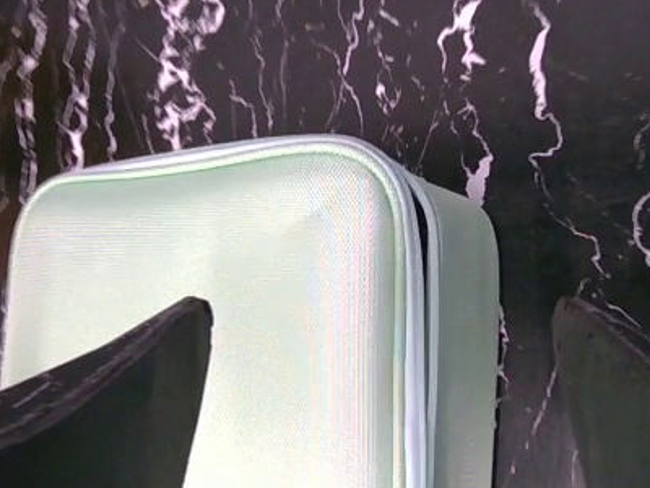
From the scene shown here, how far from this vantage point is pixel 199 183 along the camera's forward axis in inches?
12.00

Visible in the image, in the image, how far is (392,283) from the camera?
0.251 meters

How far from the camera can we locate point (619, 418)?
102mm

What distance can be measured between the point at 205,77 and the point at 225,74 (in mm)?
17

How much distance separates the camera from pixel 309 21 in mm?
406

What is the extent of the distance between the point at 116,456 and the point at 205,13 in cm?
40.8

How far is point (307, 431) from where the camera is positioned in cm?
25.8

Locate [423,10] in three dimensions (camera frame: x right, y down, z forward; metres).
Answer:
(0.057, -0.136, 0.364)

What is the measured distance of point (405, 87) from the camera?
0.365 meters

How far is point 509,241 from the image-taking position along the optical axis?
0.323m

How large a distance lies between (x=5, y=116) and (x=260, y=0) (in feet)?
0.877

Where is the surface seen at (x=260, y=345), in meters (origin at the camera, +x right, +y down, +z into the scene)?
(-0.026, 0.043, 0.272)

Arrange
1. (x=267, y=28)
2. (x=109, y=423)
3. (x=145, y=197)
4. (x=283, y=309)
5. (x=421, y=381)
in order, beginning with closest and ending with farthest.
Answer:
(x=109, y=423) < (x=421, y=381) < (x=283, y=309) < (x=145, y=197) < (x=267, y=28)

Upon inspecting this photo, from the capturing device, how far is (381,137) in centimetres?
36.9

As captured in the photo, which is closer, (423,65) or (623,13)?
(623,13)

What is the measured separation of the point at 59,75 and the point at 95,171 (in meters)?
0.227

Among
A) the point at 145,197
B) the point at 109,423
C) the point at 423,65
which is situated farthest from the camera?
the point at 423,65

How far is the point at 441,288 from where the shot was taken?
251 millimetres

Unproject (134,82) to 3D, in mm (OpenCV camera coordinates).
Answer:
(-140, -120, 485)

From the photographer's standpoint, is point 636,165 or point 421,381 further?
point 636,165

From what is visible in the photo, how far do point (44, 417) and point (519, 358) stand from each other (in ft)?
0.875

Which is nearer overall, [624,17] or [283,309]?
[283,309]

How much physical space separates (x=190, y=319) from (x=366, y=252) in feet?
0.423
